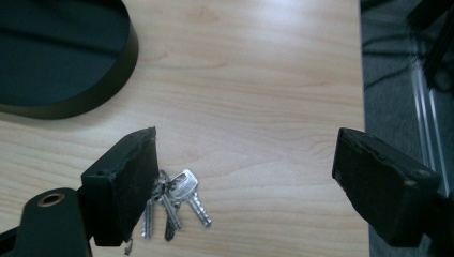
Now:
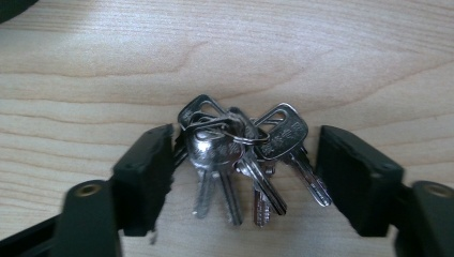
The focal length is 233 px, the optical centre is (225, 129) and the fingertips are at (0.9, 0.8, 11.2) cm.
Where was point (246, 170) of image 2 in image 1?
[165, 204]
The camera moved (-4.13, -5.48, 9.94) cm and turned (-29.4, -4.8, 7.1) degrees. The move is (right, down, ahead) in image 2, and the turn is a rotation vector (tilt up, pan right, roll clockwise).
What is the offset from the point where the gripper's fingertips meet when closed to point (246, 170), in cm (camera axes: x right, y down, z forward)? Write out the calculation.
Same point in image 1: (165, 204)
Lens distortion: small
With the camera's turn undone = (165, 204) rotated by (29.4, 4.8, -7.1) degrees = (189, 87)
Shift in y = 87 - 170 = -83 px
Pixels from centre = 87 - 129 = -42 px
Depth = (focal length * move down - pixels from centre * move ahead) / shift = (233 * (-5.48) - (-42) * 9.94) / (-83) = (-1276.84 - (-417.48)) / (-83) = -859.36 / (-83) = 10.4 cm
Right of the camera = (x - centre x) * depth / focal length = (246 - 225) * 10.4 / 233 = 0.9 cm
Down from the camera = (y - centre y) * depth / focal length = (170 - 129) * 10.4 / 233 = 1.8 cm
Offset = (right, down, depth) - fingertips = (0.9, 1.8, 10.4) - (0.9, 0.8, 11.2) = (0.0, 1.0, -0.8) cm
Between the fingers? yes
